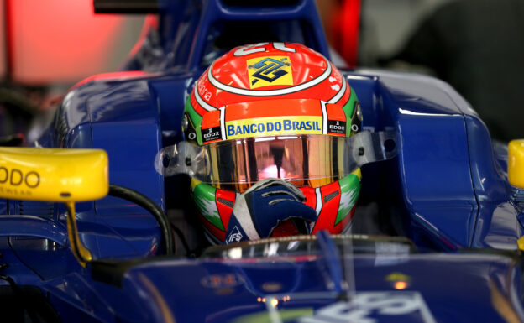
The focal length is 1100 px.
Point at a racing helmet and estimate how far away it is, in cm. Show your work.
Location: (273, 133)
Edges: (222, 56), (338, 232)
Size in the image = √((338 − 222)² + (232 − 56)²) = 211 px
Real size ≈ 31.6 cm
Distance from the camera = focal length × real size / size in the image = 1100 × 31.6 / 211 = 164.7 cm
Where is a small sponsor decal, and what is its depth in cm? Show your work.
Location: (274, 127)
Edges: (226, 129), (322, 123)
Size in the image = √((322 − 226)² + (129 − 123)²) = 96 px
Real size ≈ 14.1 cm
Distance from the camera = focal length × real size / size in the image = 1100 × 14.1 / 96 = 161.6 cm
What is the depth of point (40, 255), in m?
1.539
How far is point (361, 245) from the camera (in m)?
1.414
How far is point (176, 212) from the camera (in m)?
1.824
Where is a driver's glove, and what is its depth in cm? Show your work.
Location: (266, 210)
Edges: (227, 226), (303, 194)
Size in the image = √((303 − 227)² + (226 − 194)²) = 82 px
Real size ≈ 11.6 cm
Distance from the camera = focal length × real size / size in the image = 1100 × 11.6 / 82 = 155.6 cm
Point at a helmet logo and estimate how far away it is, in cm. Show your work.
Location: (269, 71)
Edges: (248, 72), (290, 70)
Size in the image = √((290 − 248)² + (72 − 70)²) = 42 px
Real size ≈ 6.5 cm
Distance from the camera = focal length × real size / size in the image = 1100 × 6.5 / 42 = 170.2 cm
